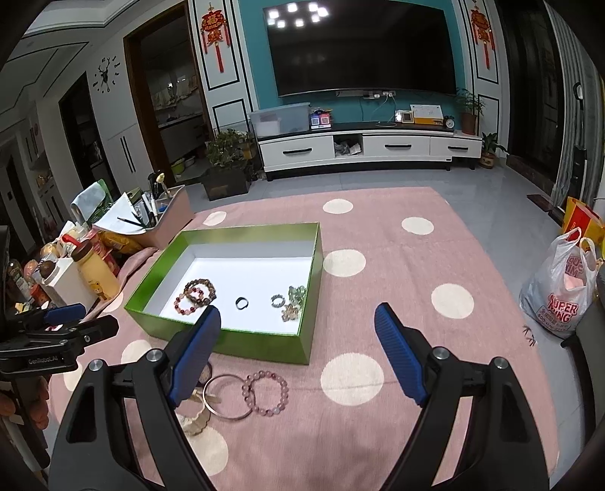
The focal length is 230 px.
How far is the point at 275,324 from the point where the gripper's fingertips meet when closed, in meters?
0.20

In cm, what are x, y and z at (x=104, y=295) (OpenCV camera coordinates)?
(-43.5, 11.3, 37.5)

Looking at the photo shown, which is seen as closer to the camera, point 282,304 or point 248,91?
point 282,304

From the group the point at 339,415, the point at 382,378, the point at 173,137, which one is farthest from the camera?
the point at 173,137

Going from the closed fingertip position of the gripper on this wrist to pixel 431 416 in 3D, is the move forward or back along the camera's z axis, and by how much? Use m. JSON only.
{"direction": "back", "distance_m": 0.085}

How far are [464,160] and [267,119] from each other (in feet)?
6.27

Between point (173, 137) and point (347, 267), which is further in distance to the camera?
point (173, 137)

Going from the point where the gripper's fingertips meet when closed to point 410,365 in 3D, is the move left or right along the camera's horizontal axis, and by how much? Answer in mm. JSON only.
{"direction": "right", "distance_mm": 40}

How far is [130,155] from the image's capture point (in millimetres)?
2117

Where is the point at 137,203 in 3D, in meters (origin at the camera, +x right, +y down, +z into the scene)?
(-0.493, -0.127, 0.575)

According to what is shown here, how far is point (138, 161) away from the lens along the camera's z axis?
7.095 feet

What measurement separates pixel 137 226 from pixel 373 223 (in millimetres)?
559

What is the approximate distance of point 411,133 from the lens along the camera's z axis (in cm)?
156.8

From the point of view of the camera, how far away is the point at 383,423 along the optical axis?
0.583 feet

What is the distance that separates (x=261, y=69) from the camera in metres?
1.60

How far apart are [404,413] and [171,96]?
4.60 meters

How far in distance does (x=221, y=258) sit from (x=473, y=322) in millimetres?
454

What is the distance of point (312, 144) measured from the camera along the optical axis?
1.72 meters

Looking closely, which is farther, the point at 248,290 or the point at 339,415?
the point at 248,290

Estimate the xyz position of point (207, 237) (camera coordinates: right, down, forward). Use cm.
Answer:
(-17.5, -1.6, 41.9)

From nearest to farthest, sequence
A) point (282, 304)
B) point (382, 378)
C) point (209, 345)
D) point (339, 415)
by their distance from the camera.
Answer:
point (209, 345) < point (339, 415) < point (382, 378) < point (282, 304)

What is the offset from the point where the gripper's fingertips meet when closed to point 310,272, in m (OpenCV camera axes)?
(0.012, -0.003, 0.148)

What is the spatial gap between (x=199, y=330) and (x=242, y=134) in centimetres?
208.2

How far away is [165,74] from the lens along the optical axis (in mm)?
2718

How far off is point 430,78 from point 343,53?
80.8 cm

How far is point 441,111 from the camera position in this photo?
1625 millimetres

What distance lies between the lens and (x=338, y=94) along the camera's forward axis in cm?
171.0
